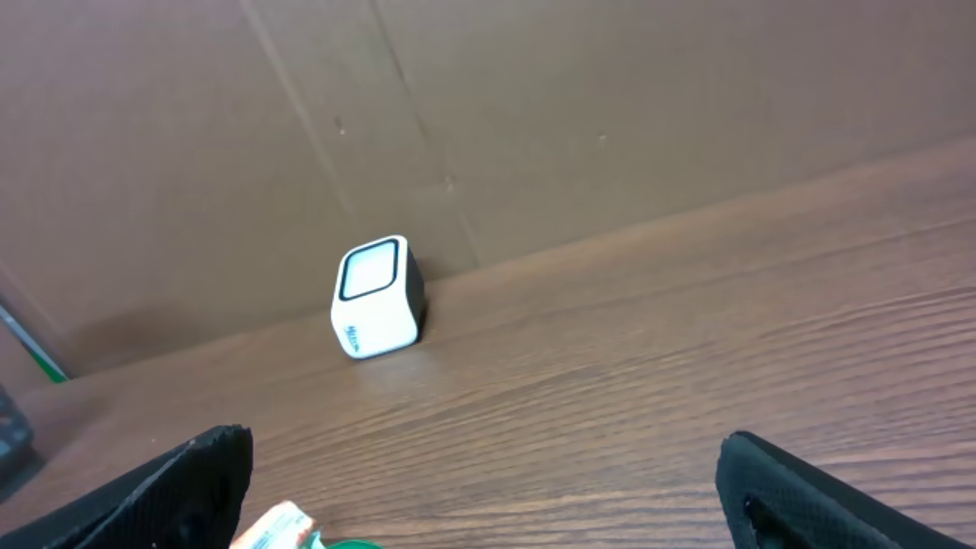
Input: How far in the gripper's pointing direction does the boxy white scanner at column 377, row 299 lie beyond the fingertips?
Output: Roughly 392 mm.
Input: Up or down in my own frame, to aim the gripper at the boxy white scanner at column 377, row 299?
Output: Down.
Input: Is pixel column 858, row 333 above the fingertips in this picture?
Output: Yes.
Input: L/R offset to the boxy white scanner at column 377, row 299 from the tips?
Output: Left 115 mm.
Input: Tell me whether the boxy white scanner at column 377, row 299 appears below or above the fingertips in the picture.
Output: Above.
